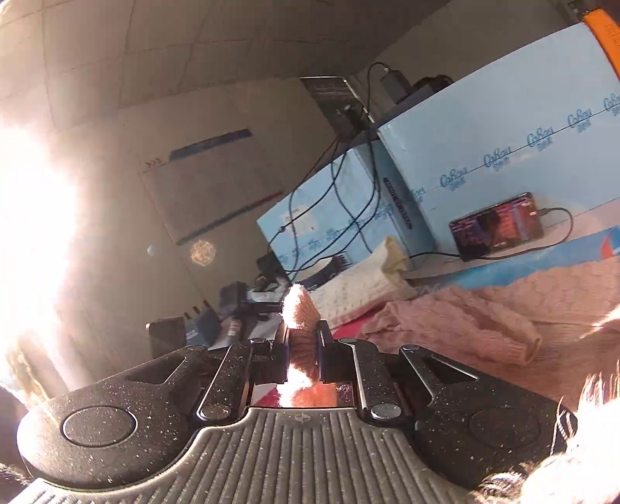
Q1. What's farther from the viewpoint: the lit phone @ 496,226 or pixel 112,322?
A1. pixel 112,322

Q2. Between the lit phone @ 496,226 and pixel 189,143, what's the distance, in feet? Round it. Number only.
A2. 8

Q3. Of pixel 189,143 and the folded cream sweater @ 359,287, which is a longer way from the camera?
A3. pixel 189,143

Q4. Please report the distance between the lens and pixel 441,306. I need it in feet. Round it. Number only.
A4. 1

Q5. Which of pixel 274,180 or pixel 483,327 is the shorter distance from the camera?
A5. pixel 483,327

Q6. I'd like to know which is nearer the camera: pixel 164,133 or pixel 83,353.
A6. pixel 83,353

